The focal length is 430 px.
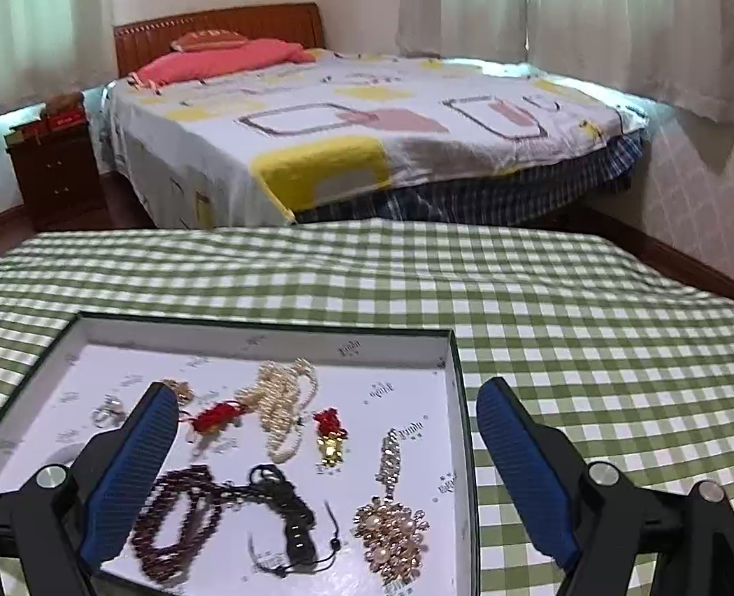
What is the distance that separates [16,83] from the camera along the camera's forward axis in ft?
4.80

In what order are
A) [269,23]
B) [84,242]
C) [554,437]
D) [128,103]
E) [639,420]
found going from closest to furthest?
[554,437] → [639,420] → [84,242] → [128,103] → [269,23]

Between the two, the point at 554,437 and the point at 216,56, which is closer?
the point at 554,437

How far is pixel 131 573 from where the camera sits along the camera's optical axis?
0.18 m

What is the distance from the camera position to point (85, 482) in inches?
2.74

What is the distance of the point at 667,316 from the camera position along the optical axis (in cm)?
37.4

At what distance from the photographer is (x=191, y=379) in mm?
314

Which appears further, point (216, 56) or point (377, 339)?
point (216, 56)

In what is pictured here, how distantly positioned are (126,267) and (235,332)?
0.23m

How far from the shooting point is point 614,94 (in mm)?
1264

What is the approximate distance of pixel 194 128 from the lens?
72.2 cm

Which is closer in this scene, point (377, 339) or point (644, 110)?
point (377, 339)

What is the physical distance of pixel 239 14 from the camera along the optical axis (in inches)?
83.97

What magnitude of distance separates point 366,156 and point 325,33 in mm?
2452

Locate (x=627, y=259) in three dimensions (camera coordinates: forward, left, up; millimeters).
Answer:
(504, -356, 47)

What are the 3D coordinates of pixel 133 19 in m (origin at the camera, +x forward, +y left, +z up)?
(1.793, 1.303, 1.590)

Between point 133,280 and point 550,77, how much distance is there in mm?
1656

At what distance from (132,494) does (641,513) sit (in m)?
0.11

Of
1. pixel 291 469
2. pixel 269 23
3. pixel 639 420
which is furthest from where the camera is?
pixel 269 23

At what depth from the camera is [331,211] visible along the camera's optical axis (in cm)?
62.5

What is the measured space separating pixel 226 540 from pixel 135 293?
300mm

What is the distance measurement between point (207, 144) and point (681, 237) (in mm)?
1594

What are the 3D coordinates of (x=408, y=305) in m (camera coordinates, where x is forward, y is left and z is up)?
(0.390, -0.038, -0.007)
